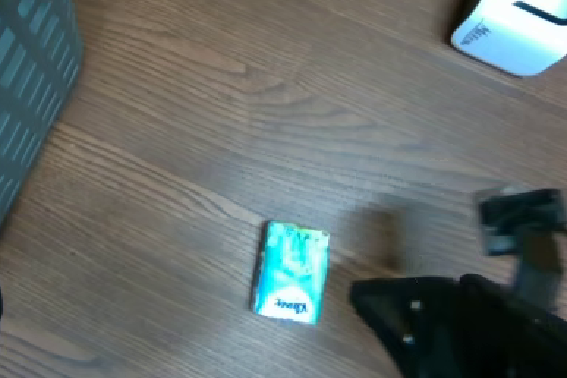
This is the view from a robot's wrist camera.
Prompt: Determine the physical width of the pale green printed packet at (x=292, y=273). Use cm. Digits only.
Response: 5.2

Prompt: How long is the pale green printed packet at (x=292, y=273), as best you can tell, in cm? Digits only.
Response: 7.3

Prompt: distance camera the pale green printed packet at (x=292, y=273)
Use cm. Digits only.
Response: 38.4

